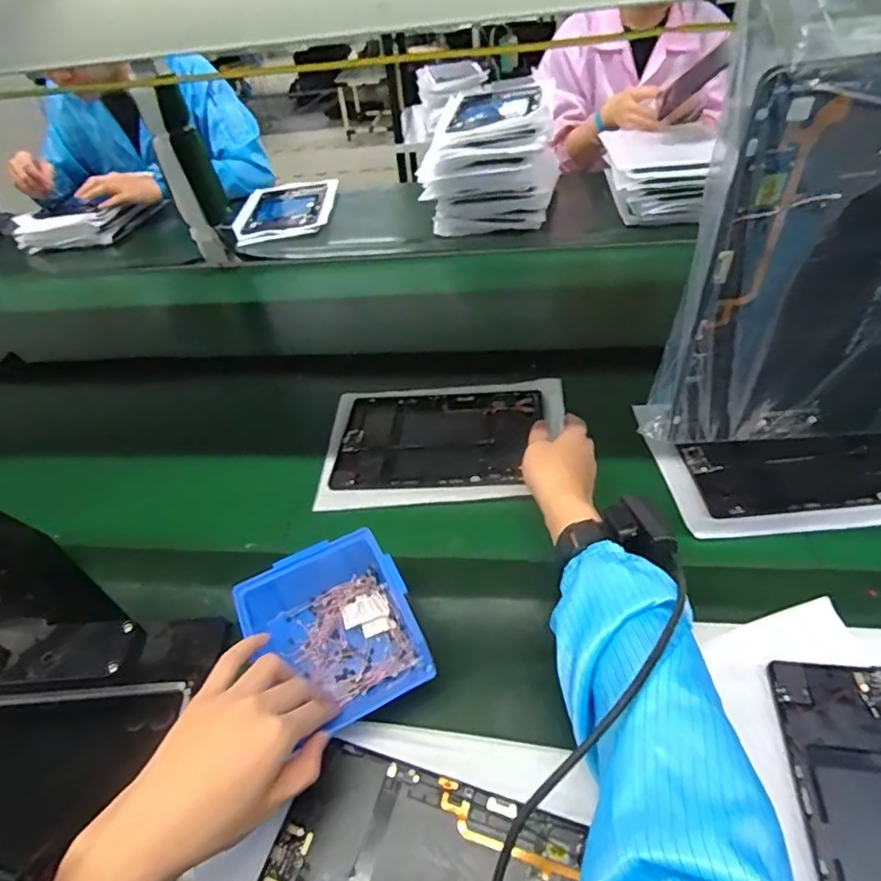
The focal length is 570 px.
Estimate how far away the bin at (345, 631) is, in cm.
45.9
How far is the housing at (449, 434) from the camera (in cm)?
65.9
